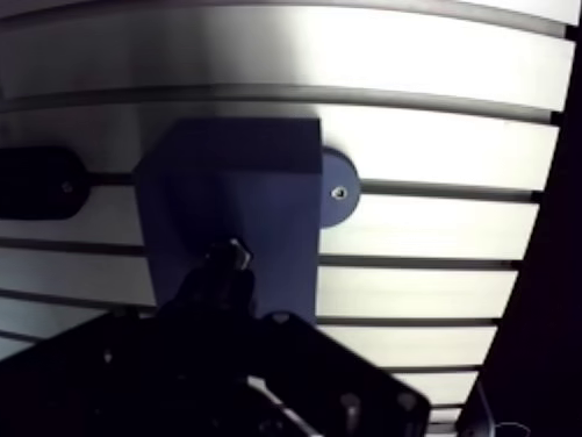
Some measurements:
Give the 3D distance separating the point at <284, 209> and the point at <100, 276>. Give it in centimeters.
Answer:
~17.5 centimeters.
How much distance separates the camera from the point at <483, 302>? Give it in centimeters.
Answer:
~27.7 centimeters.
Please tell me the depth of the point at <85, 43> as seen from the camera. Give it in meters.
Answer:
~0.205 meters.
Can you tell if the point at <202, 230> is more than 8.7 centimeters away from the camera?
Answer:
Yes.
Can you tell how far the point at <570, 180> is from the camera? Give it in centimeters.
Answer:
~124.4 centimeters.
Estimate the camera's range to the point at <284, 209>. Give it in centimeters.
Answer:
~17.0 centimeters.
